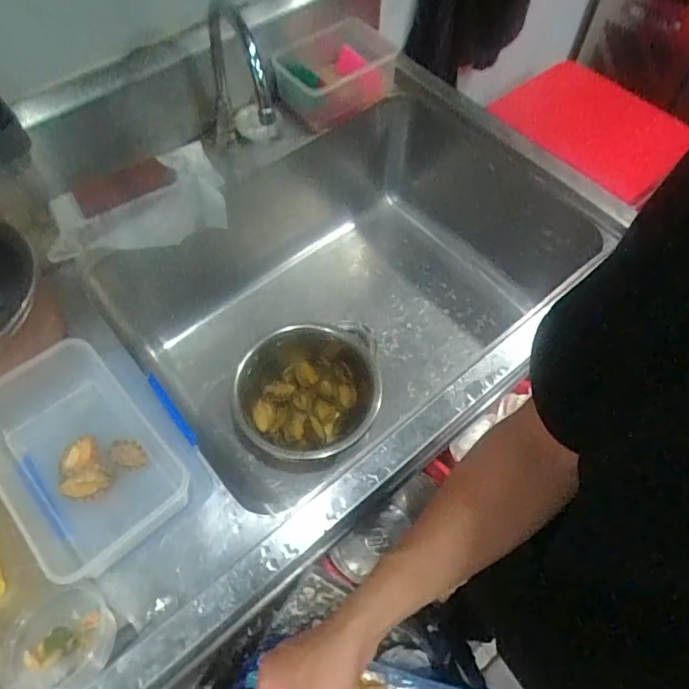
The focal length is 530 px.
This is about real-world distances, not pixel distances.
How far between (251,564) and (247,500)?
289 mm

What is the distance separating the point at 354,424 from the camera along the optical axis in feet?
3.124

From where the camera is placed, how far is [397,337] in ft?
3.502

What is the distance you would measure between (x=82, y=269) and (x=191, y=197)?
20.4cm

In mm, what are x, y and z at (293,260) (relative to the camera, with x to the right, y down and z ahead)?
(-107, -176, 1106)

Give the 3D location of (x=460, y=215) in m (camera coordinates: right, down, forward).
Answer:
(0.235, -0.262, 1.074)

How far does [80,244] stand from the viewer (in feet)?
2.628

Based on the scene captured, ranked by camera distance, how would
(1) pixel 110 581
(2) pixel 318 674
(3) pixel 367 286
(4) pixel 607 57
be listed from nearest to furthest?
(2) pixel 318 674 < (1) pixel 110 581 < (3) pixel 367 286 < (4) pixel 607 57

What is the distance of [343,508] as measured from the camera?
2.032 ft

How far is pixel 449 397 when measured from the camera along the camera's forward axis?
67.9 cm

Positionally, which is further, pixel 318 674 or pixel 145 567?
pixel 145 567

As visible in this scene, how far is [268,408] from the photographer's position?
36.58 inches

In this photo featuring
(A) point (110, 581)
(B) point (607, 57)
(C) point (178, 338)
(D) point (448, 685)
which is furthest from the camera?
(B) point (607, 57)

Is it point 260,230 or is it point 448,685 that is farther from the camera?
point 260,230

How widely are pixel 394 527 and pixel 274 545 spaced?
78.6 centimetres

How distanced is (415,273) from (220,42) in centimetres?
58.0

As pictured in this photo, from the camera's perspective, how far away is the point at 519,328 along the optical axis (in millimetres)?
731

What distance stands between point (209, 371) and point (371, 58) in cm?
64.1

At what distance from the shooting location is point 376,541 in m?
1.300

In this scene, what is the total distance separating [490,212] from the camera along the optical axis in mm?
1032

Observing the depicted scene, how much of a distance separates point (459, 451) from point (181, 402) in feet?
1.871

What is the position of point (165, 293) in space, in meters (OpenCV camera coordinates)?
(-0.323, -0.092, 0.953)

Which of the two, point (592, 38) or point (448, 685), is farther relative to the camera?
point (592, 38)
